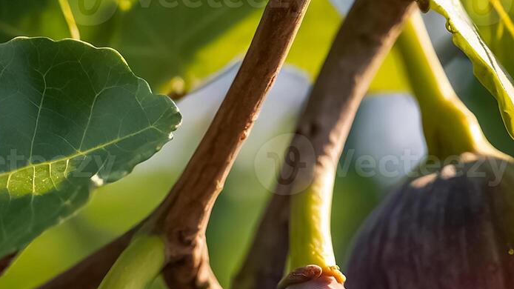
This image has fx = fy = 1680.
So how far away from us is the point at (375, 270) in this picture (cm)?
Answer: The range from the camera to the point at (375, 270) is 28.5cm.
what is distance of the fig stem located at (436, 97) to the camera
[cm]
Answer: From the look of it, the fig stem located at (436, 97) is 31.1cm from the camera.
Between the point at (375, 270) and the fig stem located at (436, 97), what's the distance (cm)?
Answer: The straight-line distance between the point at (375, 270) and the fig stem located at (436, 97) is 4.3cm.
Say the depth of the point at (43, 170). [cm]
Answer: From the viewpoint of this photo, the point at (43, 170) is 24.6cm away.
